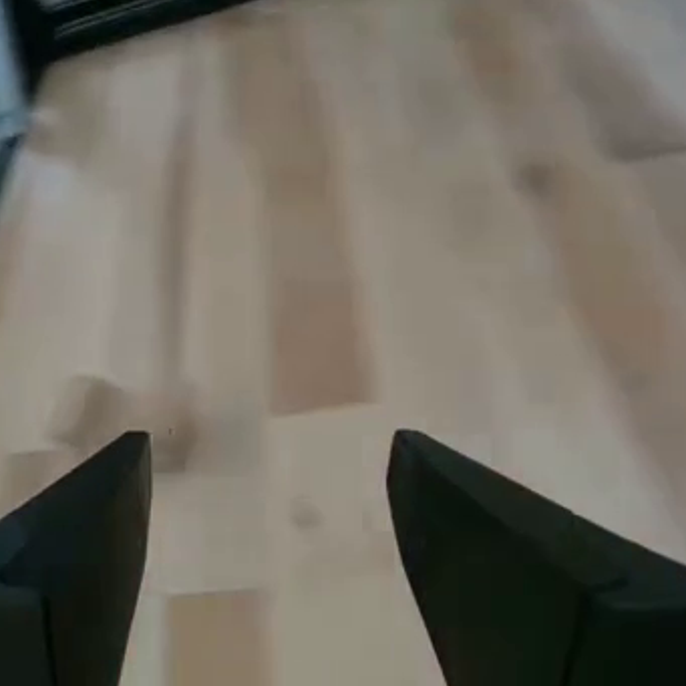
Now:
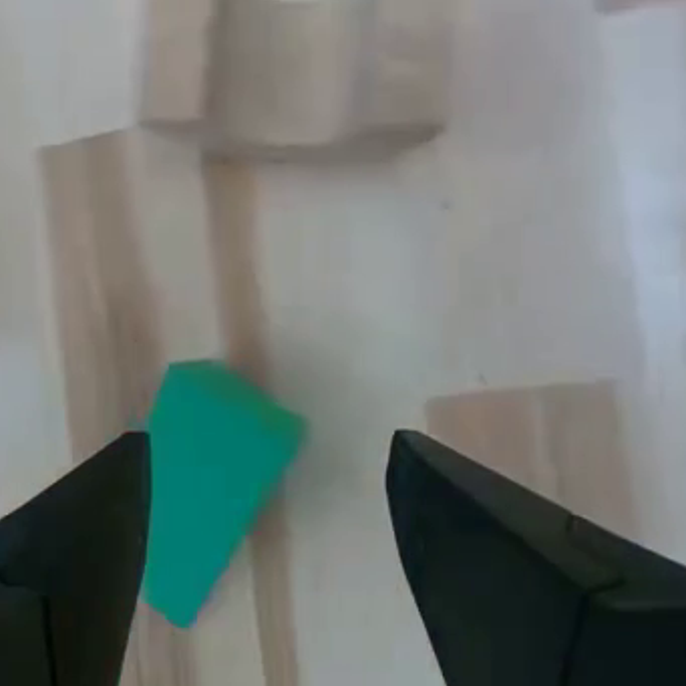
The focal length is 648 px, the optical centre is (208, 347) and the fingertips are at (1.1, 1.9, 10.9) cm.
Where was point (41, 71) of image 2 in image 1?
[22, 418]
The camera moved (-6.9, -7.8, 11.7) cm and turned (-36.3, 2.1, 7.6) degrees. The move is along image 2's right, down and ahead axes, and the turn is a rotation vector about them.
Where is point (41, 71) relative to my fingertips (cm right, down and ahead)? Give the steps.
Match in image 1: (22, 418)
Lens distortion: small
Corrected for the turn = (22, 418) rotated by (36.3, -2.1, -7.6) degrees = (-50, 4)
Shift in x = -50 − 41 = -91 px
Pixels from centre = -50 − 208 = -258 px
Depth = (focal length × move right − pixels from centre × move ahead) ÷ shift = (648 × (-6.9) − (-258) × 11.7) ÷ (-91) = (-4471.2 − (-3018.6)) ÷ (-91) = -1452.6 ÷ (-91) = 16.0 cm
Right of the camera = (x − centre x) × depth ÷ focal length = (41 − 208) × 16.0 ÷ 648 = -4.1 cm
Down from the camera = (y − centre y) × depth ÷ focal length = (71 − 347) × 16.0 ÷ 648 = -6.8 cm
Offset = (right, down, depth) − fingertips = (-4.1, -6.8, 16.0) − (1.1, 1.9, 10.9) = (-5.2, -8.7, 5.1) cm
Would the fingertips close on that exact spot? no
